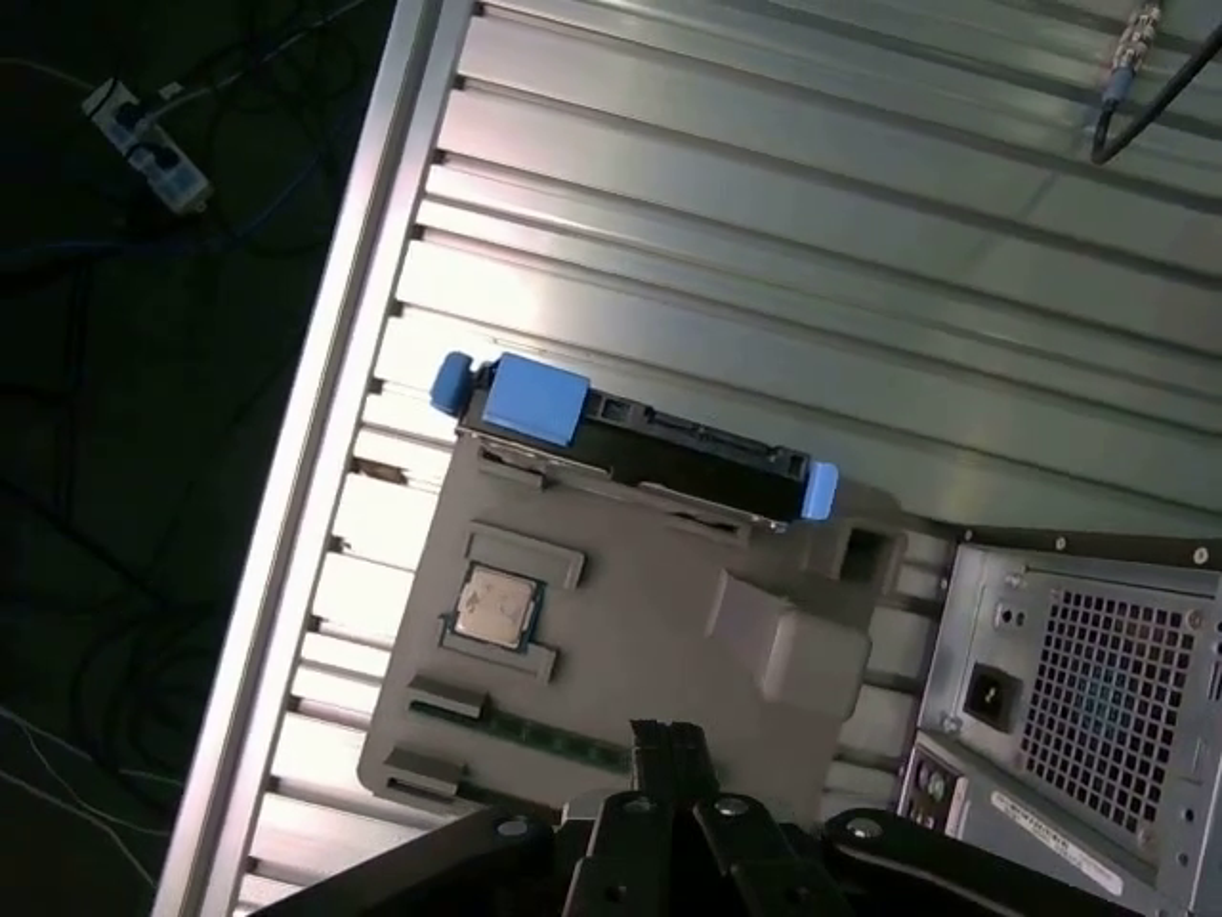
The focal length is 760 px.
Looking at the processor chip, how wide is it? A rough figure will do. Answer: Around 36 mm, I'd say.
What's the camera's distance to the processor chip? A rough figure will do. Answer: Close to 353 mm.
